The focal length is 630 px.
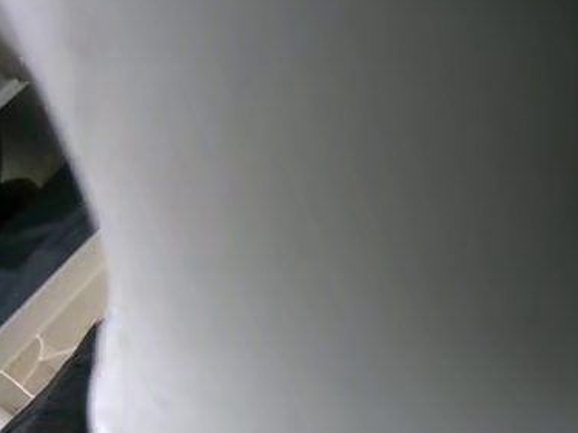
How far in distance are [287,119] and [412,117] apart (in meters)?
0.012

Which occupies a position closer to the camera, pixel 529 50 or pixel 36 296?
pixel 529 50

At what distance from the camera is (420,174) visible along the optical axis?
0.060m

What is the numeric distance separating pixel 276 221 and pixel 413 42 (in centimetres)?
2.2

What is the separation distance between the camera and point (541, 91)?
59 millimetres

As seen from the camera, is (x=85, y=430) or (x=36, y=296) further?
(x=36, y=296)

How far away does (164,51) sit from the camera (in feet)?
0.210

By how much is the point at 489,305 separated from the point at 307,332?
1.8cm

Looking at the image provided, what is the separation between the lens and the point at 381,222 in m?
0.060

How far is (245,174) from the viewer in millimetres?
63

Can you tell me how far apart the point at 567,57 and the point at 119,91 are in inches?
1.79

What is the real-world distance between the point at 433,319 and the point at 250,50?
0.031 metres

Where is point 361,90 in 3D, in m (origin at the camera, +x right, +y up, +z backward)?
(0.007, 0.012, -0.059)

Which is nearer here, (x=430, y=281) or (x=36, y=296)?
(x=430, y=281)

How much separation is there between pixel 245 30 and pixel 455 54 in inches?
0.78

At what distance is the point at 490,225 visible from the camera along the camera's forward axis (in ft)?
0.197

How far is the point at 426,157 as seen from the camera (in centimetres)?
5.9

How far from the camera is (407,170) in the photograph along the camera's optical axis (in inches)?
2.35

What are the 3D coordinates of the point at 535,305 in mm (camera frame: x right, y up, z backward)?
(24, -9, -59)

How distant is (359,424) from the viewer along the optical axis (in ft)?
0.182

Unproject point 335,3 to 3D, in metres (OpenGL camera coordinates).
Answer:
(0.004, 0.020, -0.058)
